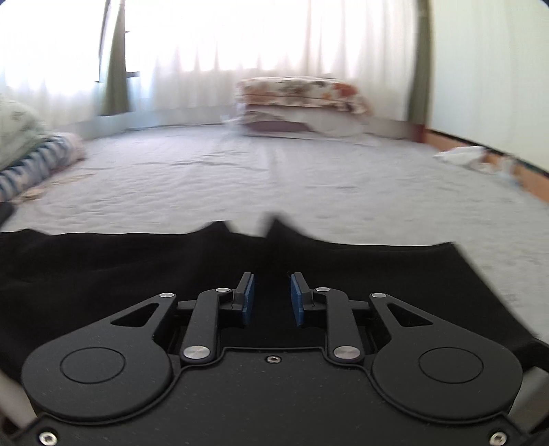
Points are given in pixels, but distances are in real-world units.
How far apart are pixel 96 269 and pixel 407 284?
0.347 m

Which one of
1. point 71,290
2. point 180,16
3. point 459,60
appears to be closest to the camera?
point 71,290

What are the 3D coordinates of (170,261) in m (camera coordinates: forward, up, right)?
(0.257, -0.049, -0.111)

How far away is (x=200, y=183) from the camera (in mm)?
555

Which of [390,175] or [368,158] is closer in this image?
[390,175]

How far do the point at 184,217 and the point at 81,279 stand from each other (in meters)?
0.214

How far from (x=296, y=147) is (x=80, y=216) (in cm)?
84.0

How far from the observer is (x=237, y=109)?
126.2cm

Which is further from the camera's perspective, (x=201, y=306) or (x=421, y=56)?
(x=421, y=56)

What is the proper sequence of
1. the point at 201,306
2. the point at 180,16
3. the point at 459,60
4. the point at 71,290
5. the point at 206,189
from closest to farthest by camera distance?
the point at 201,306 → the point at 71,290 → the point at 206,189 → the point at 459,60 → the point at 180,16

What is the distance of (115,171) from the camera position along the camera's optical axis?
2.087 feet

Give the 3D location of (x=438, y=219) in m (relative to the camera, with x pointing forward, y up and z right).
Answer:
(0.456, -0.008, 0.344)

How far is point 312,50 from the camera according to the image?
1.486m

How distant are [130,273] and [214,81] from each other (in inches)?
65.21

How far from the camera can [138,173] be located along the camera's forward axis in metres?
0.617

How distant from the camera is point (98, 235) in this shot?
251 mm

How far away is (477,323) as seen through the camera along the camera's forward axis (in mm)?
193

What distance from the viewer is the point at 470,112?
3.595ft

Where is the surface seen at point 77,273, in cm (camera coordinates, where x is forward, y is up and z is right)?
(20.7, -6.2, -20.7)

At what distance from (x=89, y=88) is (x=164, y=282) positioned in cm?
174.1

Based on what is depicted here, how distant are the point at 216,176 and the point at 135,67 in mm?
1531

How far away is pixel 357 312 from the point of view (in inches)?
3.49

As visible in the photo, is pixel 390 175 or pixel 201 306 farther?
pixel 390 175
